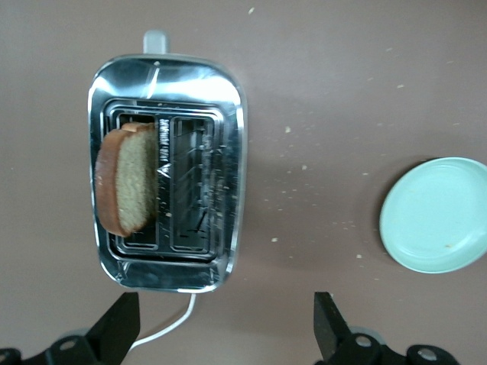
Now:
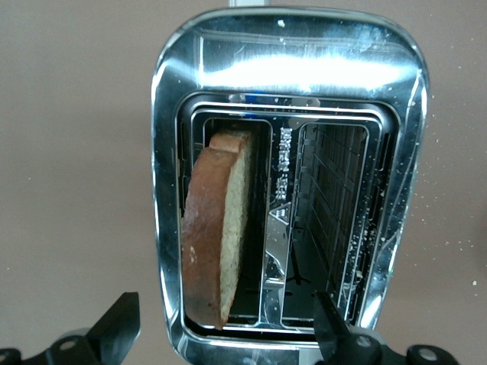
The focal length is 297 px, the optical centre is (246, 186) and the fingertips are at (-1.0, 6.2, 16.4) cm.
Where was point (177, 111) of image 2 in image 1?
[103, 109]
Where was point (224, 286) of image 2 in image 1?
[124, 207]
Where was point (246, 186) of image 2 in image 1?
[148, 157]
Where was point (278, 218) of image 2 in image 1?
[163, 173]
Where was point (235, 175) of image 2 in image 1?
[132, 143]
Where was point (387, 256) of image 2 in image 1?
[232, 200]
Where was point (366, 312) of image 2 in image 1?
[224, 238]
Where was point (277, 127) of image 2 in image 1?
[158, 119]
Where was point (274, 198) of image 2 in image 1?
[160, 160]
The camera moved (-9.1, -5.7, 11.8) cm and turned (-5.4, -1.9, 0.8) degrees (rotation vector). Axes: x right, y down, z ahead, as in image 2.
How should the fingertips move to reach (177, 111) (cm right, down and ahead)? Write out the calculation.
In image 1: (103, 109)
Lens distortion: small
With the camera's turn undone = (103, 109) rotated by (5.4, 1.9, -0.8) degrees = (110, 82)
Disparity in x = 110 - 177 = -67 px
Pixels from centre = 110 - 246 = -136 px
Depth = (focal length * move right - pixels from centre * move ahead) / disparity = (297 * (-9.1) - (-136) * 11.8) / (-67) = (-2702.7 - (-1604.8)) / (-67) = -1097.9 / (-67) = 16.4 cm
Right of the camera = (x - centre x) * depth / focal length = (177 - 246) * 16.4 / 297 = -3.8 cm
Down from the camera = (y - centre y) * depth / focal length = (111 - 186) * 16.4 / 297 = -4.1 cm
Offset = (right, down, depth) - fingertips = (-3.8, -4.1, 16.4) - (-1.0, 6.2, 16.4) = (-2.8, -10.3, 0.0) cm
Is that point where the fingertips would close? no
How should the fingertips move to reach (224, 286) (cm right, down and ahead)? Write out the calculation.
In image 1: (124, 207)
Lens distortion: small
With the camera's turn undone = (124, 207) rotated by (5.4, 1.9, -0.8) degrees = (136, 180)
Disparity in y = 180 - 286 = -106 px
Pixels from centre = 180 - 186 = -6 px
Depth = (focal length * move down - pixels from centre * move ahead) / disparity = (297 * (-5.7) - (-6) * 11.8) / (-106) = (-1692.9 - (-70.8)) / (-106) = -1622.1 / (-106) = 15.3 cm
Right of the camera = (x - centre x) * depth / focal length = (224 - 246) * 15.3 / 297 = -1.1 cm
Down from the camera = (y - centre y) * depth / focal length = (286 - 186) * 15.3 / 297 = 5.2 cm
Offset = (right, down, depth) - fingertips = (-1.1, 5.2, 15.3) - (-1.0, 6.2, 16.4) = (-0.1, -1.0, -1.1) cm
Is that point where the fingertips would close? maybe
